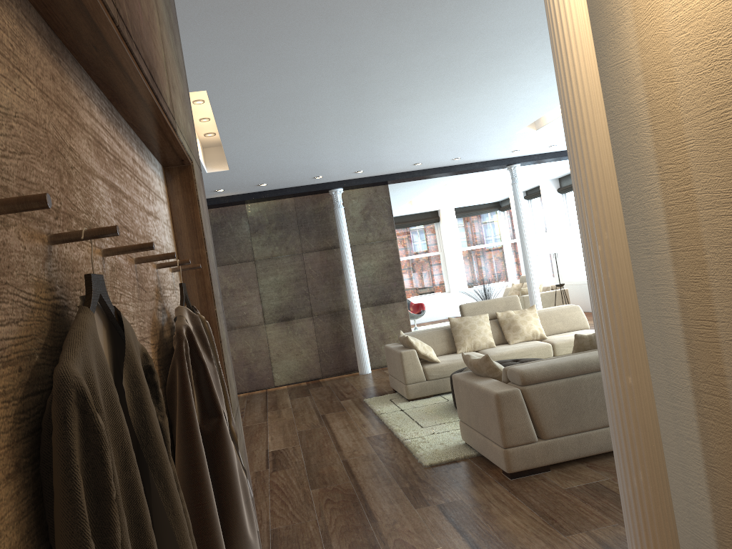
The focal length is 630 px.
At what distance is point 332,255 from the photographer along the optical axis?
33.1 ft

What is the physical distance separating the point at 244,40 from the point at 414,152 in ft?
15.6

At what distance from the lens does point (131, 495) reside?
2.75ft

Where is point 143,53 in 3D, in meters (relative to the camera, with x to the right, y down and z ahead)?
(-0.50, -0.50, 1.44)

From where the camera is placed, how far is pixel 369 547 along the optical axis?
349cm

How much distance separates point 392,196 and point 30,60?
471 inches

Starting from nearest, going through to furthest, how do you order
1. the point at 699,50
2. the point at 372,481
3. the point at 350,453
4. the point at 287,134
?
the point at 699,50 → the point at 372,481 → the point at 350,453 → the point at 287,134

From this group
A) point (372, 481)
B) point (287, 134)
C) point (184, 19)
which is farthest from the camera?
point (287, 134)

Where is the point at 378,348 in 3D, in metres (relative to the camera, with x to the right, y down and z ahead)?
(0.20, 1.18, 10.15)

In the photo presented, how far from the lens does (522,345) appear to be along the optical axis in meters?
7.46

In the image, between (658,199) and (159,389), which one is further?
(658,199)

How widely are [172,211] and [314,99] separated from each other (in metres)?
3.21

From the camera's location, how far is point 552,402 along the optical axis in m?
4.22

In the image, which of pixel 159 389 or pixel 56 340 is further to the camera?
pixel 159 389

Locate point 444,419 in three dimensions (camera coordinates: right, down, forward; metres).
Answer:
(0.75, 1.38, 6.01)

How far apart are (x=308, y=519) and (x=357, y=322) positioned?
5795 millimetres

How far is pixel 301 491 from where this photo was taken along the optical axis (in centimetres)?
464

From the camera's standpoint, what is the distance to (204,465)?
1.53m

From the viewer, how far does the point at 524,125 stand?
773 centimetres

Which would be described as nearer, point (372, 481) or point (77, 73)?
point (77, 73)

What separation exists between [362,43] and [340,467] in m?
3.20

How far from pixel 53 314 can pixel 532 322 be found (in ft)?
24.1

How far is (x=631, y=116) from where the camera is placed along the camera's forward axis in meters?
2.63
